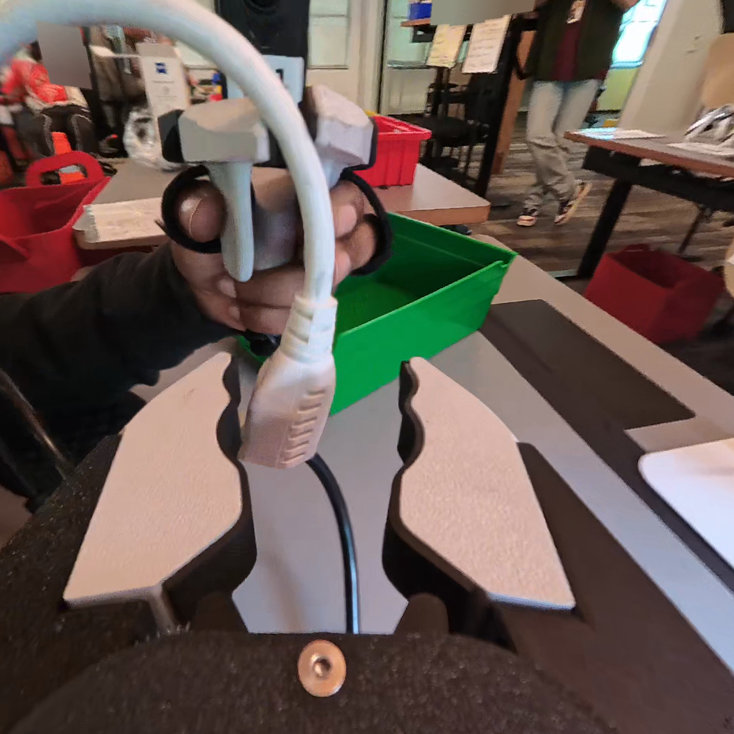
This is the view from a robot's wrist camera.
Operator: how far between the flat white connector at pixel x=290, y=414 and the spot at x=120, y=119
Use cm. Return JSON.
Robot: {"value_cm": 345.1}
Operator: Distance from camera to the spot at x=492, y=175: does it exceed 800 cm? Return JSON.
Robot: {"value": false}
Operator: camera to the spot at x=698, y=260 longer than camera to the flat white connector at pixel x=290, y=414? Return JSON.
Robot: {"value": true}
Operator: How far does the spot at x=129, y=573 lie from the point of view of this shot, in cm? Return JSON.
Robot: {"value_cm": 5.9}
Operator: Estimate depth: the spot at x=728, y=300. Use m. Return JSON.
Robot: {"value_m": 2.339}
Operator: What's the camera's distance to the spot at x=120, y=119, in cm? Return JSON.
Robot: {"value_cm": 264.5}
